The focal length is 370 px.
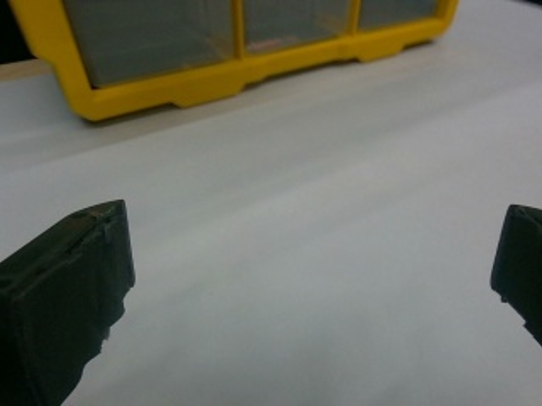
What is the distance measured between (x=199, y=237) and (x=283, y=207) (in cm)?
5.2

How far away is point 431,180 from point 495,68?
0.216 meters

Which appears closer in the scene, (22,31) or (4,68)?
(22,31)

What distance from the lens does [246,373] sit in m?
0.148

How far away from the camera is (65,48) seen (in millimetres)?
231

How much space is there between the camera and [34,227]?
0.666 feet

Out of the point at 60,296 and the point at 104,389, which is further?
the point at 104,389

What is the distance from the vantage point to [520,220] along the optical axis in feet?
0.256

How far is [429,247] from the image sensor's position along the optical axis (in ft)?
0.645

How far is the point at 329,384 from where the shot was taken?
0.145 meters

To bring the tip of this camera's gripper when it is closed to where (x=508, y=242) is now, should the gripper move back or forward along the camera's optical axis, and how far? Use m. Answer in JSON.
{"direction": "back", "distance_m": 0.032}

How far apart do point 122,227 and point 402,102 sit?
0.285 meters

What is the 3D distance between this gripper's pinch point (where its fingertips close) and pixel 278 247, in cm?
8.4

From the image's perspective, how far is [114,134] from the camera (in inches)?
10.59

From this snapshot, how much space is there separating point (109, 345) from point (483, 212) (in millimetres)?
212

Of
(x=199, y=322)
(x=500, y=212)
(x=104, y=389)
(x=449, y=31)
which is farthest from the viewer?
(x=449, y=31)

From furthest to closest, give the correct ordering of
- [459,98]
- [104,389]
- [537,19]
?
[537,19]
[459,98]
[104,389]

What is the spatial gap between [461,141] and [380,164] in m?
0.075

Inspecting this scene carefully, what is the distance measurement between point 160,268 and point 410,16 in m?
0.359

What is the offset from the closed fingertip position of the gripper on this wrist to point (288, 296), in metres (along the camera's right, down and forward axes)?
(-0.003, 0.037, 0.061)

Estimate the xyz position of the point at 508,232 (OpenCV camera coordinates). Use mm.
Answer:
(54, 7, 81)

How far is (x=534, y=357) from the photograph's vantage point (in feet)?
0.503

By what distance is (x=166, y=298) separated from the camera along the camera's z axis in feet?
0.564

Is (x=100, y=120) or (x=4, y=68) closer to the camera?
(x=100, y=120)

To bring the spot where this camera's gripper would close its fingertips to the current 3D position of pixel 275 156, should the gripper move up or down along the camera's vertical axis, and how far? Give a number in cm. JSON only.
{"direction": "up", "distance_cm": 4.0}

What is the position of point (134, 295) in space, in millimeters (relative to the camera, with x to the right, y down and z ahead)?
(-64, 43, 173)

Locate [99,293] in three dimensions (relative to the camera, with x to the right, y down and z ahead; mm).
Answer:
(-35, 18, 75)
